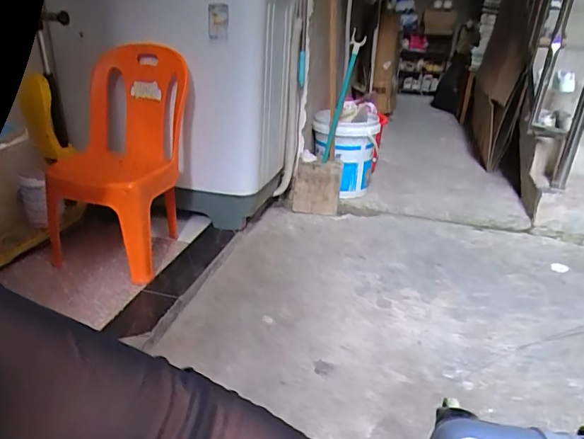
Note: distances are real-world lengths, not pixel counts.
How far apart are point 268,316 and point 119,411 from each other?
1.175 m

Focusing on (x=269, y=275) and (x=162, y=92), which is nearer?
(x=162, y=92)

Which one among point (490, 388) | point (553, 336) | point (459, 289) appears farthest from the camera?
point (459, 289)

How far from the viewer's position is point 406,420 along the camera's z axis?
106.9cm

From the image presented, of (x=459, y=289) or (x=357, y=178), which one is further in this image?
(x=357, y=178)

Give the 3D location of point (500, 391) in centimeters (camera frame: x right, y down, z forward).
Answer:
(52.9, 43.4, 119.6)

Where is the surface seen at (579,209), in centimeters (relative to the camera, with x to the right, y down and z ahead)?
(116.1, -4.1, 190.7)

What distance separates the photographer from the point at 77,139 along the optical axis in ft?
5.099

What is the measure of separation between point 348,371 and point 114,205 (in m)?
0.771

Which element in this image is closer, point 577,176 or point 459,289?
point 459,289

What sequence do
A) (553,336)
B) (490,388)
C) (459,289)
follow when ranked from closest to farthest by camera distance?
(490,388) < (553,336) < (459,289)

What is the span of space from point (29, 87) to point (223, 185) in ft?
2.196

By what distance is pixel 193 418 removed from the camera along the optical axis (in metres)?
0.264

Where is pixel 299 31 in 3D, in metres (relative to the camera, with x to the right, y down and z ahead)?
(0.026, -0.659, 1.658)

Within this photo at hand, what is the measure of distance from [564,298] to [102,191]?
150.6cm

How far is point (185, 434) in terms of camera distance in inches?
10.20

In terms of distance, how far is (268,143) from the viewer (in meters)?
1.755

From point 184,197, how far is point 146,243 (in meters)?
0.395

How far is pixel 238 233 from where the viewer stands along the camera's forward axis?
177.8cm

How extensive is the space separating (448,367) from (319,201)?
980 mm

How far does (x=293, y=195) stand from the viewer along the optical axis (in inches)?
83.10

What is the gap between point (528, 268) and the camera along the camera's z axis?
175.0cm

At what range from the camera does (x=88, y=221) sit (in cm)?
162.9
